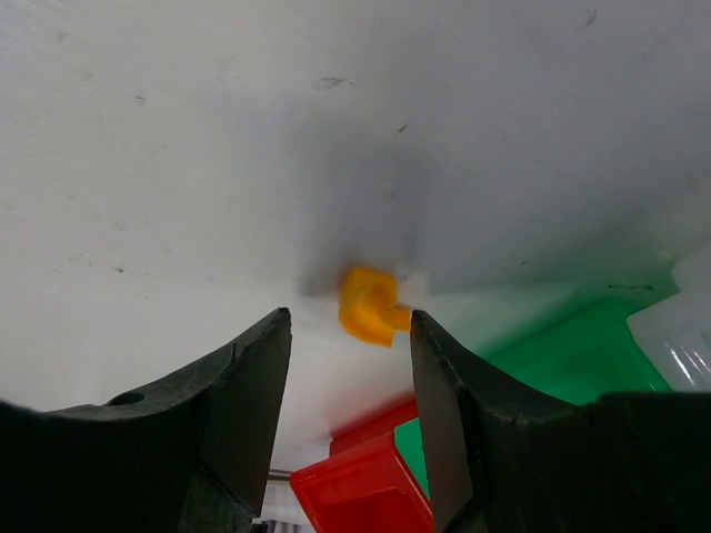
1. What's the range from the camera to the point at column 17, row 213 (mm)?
roughly 122 millimeters
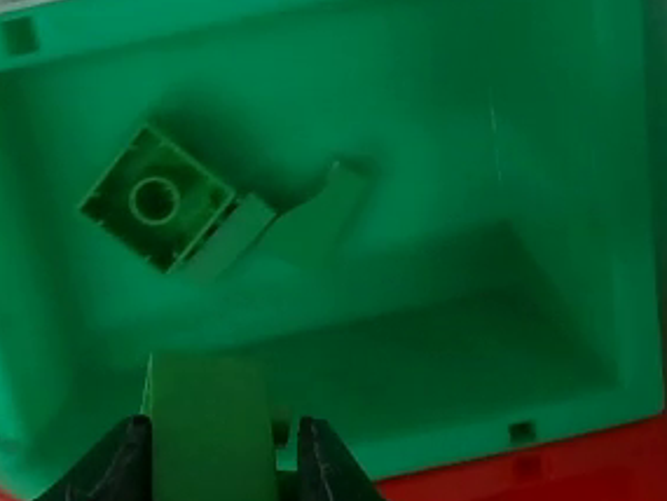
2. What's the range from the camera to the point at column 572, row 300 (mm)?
roughly 245 millimeters
